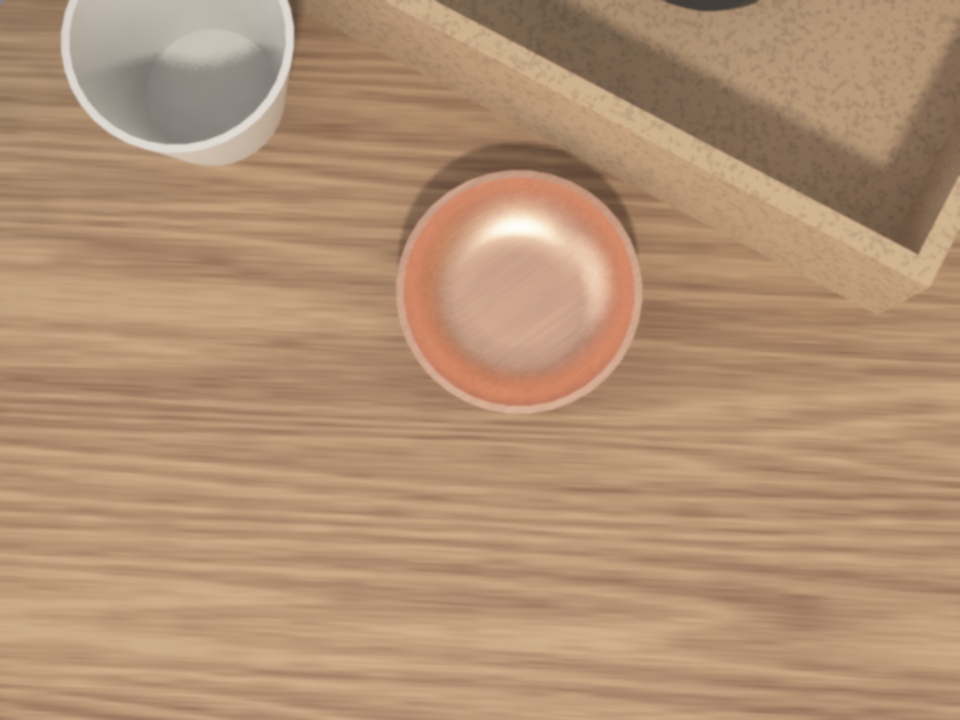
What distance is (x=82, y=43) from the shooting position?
586 mm

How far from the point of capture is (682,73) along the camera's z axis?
648 mm

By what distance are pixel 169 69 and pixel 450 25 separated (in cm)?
14.2

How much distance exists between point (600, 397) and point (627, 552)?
6.6cm

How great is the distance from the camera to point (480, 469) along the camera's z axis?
633mm

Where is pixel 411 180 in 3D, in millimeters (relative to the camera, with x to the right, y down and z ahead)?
(-30, -77, 647)

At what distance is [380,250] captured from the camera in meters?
0.64

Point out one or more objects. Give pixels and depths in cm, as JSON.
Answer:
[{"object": "bowl", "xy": [519, 291], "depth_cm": 63.7}]

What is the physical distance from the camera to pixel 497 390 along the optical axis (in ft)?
2.04

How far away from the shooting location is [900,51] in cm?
64.9

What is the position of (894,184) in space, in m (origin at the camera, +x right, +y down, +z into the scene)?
(0.178, -0.075, 0.643)

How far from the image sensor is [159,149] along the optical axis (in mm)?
570

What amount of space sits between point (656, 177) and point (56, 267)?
258 mm

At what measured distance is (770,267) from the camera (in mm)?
642

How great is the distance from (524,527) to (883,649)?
0.16 meters
